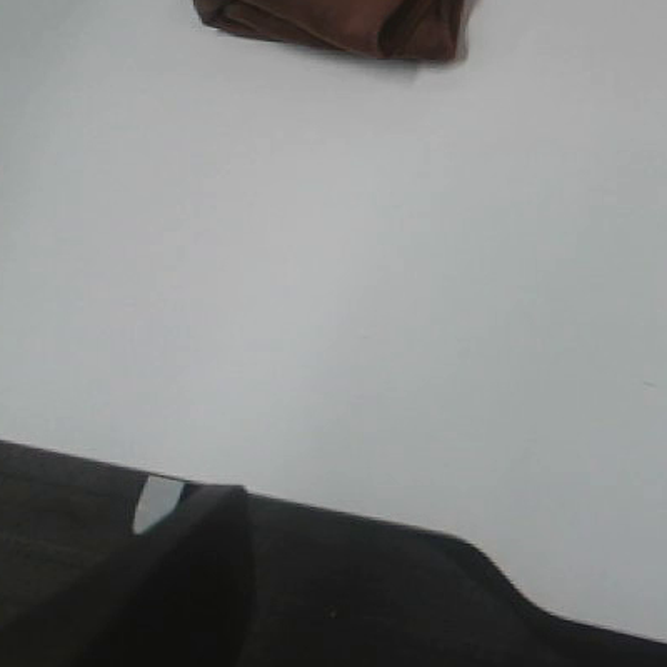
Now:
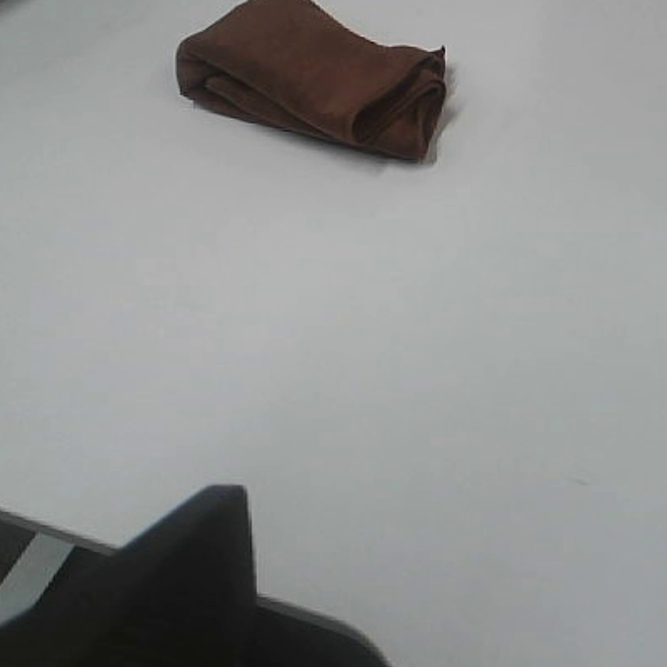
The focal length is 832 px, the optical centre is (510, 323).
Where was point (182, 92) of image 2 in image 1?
[203, 22]
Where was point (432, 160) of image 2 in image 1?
[463, 56]
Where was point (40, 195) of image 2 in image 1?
[104, 163]
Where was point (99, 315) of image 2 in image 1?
[188, 281]
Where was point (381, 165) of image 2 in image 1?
[411, 71]
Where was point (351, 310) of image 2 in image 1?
[413, 242]
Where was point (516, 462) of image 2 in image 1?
[589, 376]
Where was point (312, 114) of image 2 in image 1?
[336, 34]
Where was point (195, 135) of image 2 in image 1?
[228, 70]
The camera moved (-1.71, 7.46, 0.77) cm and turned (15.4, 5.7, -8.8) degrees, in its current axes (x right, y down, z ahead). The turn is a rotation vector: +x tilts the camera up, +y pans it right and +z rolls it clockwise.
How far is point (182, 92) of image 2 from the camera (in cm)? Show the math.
Match in image 1: (203, 22)
Lens distortion: small
Corrected for the turn = (203, 22) rotated by (-15.4, -5.7, 8.8) degrees = (161, 203)
Disparity in y = 203 - 92 = 111 px
Pixels from centre = 203 - 323 = -120 px
Depth = (focal length * move down - pixels from centre * move ahead) / disparity = (832 * 7.46 - (-120) * 0.77) / 111 = (6206.72 - (-92.4)) / 111 = 6299.12 / 111 = 56.7 cm
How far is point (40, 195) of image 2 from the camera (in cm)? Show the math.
Match in image 1: (104, 163)
Lens distortion: small
Corrected for the turn = (104, 163) rotated by (-15.4, -5.7, 8.8) degrees = (22, 317)
Disparity in y = 317 - 195 = 122 px
Pixels from centre = 317 - 323 = -6 px
Depth = (focal length * move down - pixels from centre * move ahead) / disparity = (832 * 7.46 - (-6) * 0.77) / 122 = (6206.72 - (-4.62)) / 122 = 6211.34 / 122 = 50.9 cm
